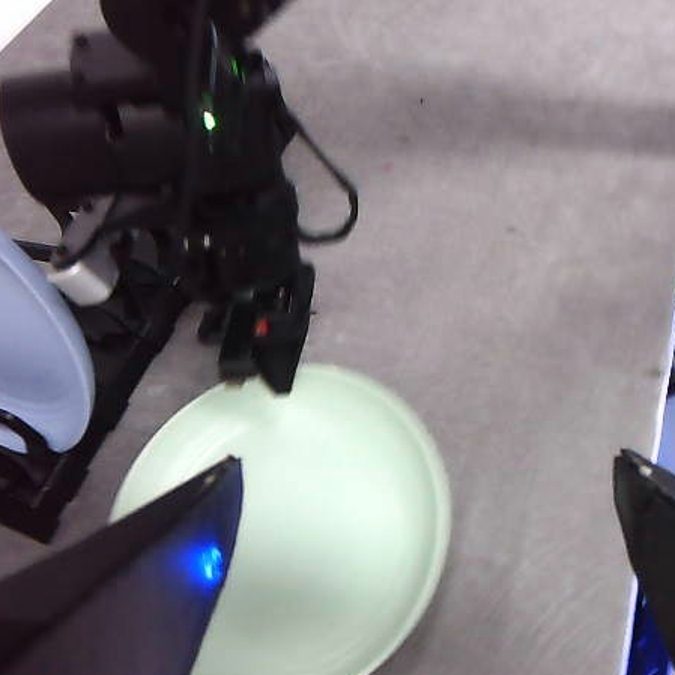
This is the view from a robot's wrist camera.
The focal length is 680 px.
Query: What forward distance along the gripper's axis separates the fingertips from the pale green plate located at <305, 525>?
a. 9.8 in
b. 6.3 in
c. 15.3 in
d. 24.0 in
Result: a
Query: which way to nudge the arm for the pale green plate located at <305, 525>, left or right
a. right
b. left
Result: b
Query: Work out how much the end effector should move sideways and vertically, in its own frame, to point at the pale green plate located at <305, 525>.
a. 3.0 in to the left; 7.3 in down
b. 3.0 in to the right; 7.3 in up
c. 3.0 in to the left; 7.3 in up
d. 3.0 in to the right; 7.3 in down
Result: a
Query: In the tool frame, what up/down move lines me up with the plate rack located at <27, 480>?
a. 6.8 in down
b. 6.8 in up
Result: a
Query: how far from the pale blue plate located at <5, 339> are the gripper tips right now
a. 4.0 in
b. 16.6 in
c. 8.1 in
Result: b
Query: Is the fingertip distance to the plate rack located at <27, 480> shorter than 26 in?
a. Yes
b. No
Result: a
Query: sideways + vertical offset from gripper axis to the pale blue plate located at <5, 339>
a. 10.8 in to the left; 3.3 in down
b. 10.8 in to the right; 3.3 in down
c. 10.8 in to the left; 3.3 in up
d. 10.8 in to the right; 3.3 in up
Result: a
